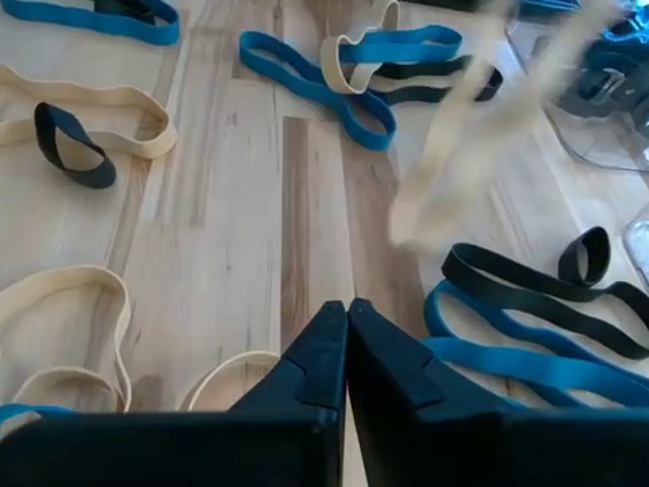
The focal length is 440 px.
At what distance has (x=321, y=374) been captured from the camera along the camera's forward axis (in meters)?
0.07

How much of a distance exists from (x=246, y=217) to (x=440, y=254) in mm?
128

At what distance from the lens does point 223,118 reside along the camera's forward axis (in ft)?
1.06

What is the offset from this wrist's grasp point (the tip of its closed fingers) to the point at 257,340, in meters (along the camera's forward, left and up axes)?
(0.123, 0.042, -0.033)

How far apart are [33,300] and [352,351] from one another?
203 millimetres

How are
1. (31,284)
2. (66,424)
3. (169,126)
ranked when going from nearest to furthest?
(66,424)
(31,284)
(169,126)

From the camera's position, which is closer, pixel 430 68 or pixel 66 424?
pixel 66 424

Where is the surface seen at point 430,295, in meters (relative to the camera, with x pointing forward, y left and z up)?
(0.260, -0.062, -0.031)

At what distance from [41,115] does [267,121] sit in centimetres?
14.9

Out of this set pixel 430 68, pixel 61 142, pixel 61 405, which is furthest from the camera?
pixel 430 68

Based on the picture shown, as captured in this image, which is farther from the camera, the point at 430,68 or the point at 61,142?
the point at 430,68

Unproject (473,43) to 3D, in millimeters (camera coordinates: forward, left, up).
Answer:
(461, -155, 208)

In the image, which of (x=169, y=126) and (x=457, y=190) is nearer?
(x=169, y=126)

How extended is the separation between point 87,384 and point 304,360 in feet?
0.57

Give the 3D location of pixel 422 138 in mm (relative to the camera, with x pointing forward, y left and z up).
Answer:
(357, -79, 85)

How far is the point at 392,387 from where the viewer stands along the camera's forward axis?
6.6 centimetres

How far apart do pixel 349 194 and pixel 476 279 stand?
0.335 feet

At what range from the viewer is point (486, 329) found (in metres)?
0.26

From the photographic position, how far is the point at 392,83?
386mm

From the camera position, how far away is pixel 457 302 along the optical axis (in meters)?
0.27

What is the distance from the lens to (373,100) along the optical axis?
351mm

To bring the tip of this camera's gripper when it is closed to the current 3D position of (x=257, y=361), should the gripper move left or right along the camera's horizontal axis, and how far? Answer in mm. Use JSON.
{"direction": "left", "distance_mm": 41}

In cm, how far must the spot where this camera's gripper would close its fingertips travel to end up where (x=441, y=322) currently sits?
15.3

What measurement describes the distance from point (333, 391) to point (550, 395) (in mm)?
222

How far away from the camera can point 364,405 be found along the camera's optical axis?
8.3cm

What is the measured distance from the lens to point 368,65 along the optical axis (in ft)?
1.20

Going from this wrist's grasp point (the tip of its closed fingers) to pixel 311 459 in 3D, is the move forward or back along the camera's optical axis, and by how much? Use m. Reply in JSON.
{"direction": "back", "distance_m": 0.075}
